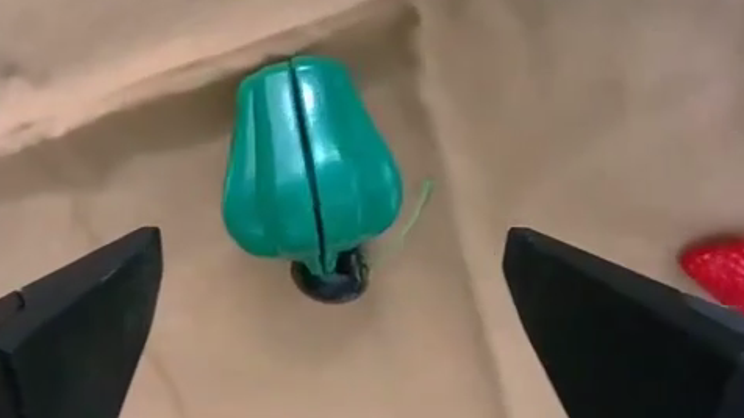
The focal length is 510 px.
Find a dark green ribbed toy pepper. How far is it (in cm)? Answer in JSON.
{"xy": [314, 183], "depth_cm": 12.7}
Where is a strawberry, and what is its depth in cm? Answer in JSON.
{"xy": [741, 270], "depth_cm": 17.0}
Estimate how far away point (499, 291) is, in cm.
18.1
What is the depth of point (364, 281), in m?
0.153
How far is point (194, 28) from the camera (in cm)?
14.6
